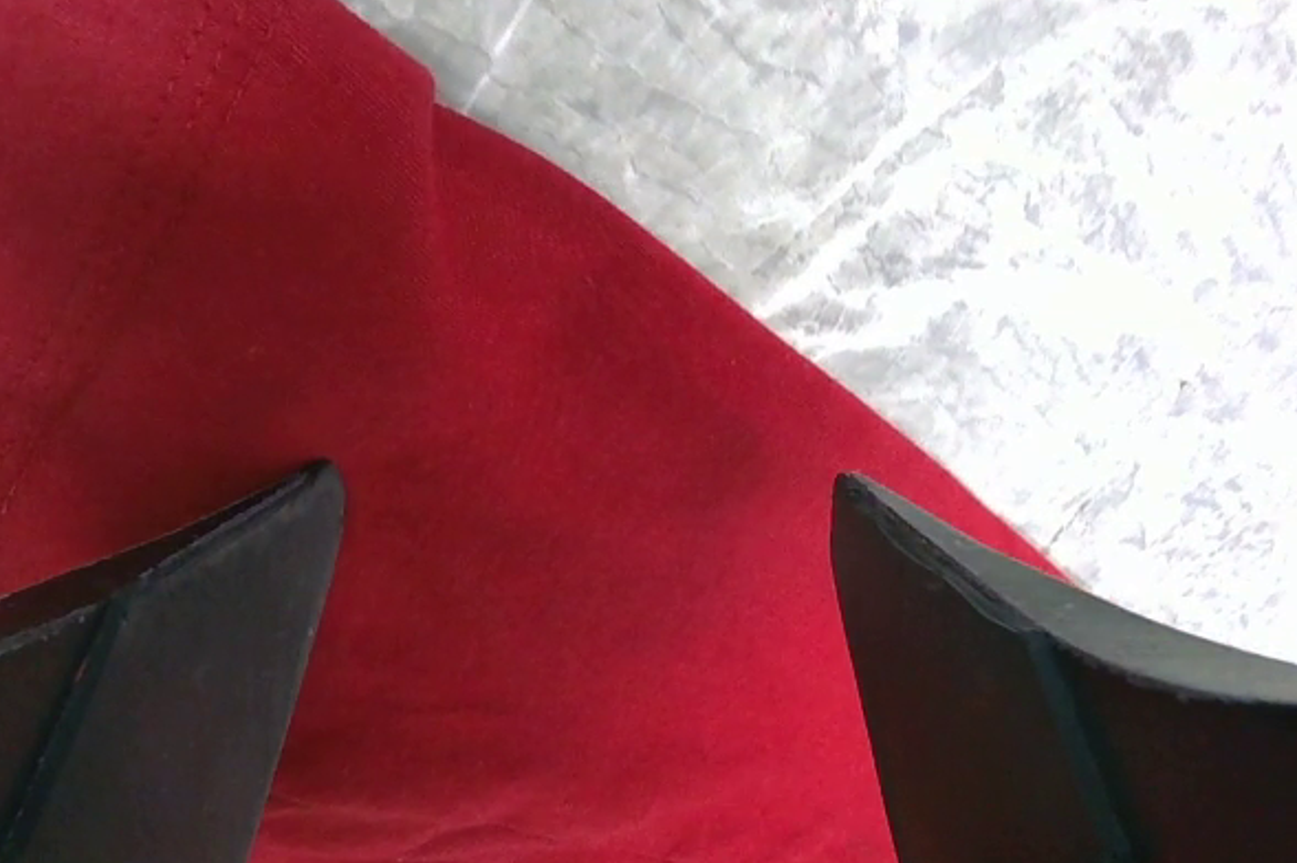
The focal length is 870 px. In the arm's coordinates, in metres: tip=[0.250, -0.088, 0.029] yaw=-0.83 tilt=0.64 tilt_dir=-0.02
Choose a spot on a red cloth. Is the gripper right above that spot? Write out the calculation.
Red cloth: pixel (216, 258)
Spot straight below the gripper: (545, 449)
Gap right in the image ≈ -0.050 m
Gap up in the image ≈ 0.042 m
Image right, in the arm's axes = (cos(yaw), sin(yaw)) = (cos(-0.83), sin(-0.83)) = (0.675, -0.738)
Image up, in the arm's axes = (-sin(yaw), cos(yaw)) = (0.738, 0.675)
Move = gap right × image right + gap up × image up = -0.050 × (0.675, -0.738) + 0.042 × (0.738, 0.675) = (-0.003, 0.065) m
Goal = tip + move = (0.250, -0.088) + (-0.003, 0.065) = (0.247, -0.023) m
Length of the move = √((-0.003)² + 0.065²) = 0.065 m
Lined up (within 0.02 m)? 0.065 ≥ 0.02, so no
